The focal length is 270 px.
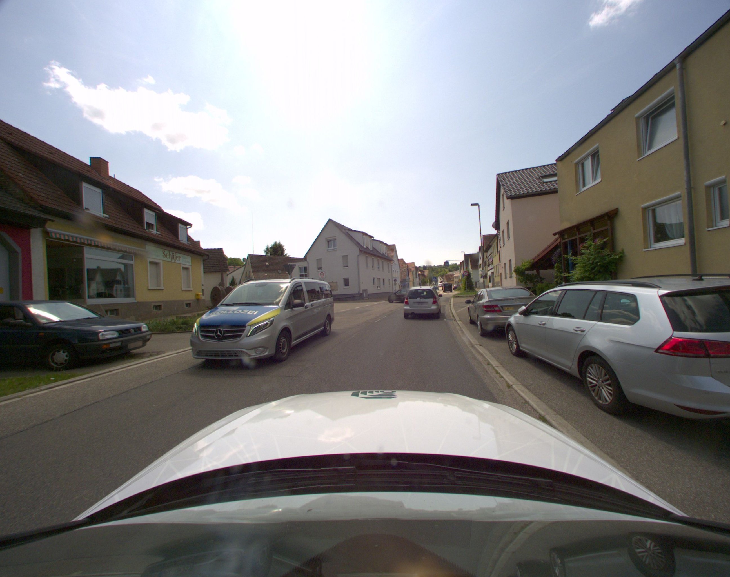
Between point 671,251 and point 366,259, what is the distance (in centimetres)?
3220

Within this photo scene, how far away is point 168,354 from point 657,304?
29.1 feet

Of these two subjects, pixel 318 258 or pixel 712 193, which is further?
pixel 318 258

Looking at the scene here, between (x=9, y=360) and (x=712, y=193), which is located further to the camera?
(x=712, y=193)

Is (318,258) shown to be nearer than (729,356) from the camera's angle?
No

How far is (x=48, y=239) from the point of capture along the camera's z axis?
10.6 m

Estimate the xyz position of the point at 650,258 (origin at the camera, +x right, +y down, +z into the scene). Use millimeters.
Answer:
(8284, -825, 8060)

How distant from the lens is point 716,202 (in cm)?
644

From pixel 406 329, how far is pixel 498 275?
105 ft

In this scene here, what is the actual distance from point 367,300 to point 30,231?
28190 millimetres

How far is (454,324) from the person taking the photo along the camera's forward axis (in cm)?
1129

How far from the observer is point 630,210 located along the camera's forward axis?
8.68m

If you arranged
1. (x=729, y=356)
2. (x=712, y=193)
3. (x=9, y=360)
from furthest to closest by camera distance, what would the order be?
(x=712, y=193) → (x=9, y=360) → (x=729, y=356)

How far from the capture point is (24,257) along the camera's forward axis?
976 centimetres

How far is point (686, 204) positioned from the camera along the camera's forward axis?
6.77 meters

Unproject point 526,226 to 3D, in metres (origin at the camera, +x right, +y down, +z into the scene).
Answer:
(10.04, -3.86, 17.56)

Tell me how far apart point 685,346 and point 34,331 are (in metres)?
10.1

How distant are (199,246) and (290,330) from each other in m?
21.0

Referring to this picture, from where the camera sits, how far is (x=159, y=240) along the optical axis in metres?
16.6

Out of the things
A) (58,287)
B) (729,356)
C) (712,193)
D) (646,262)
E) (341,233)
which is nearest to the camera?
(729,356)

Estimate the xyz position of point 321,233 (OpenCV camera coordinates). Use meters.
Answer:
(-6.88, -7.46, 38.89)

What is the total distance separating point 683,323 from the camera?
2.43 metres

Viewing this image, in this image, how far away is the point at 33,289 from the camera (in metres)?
10.0
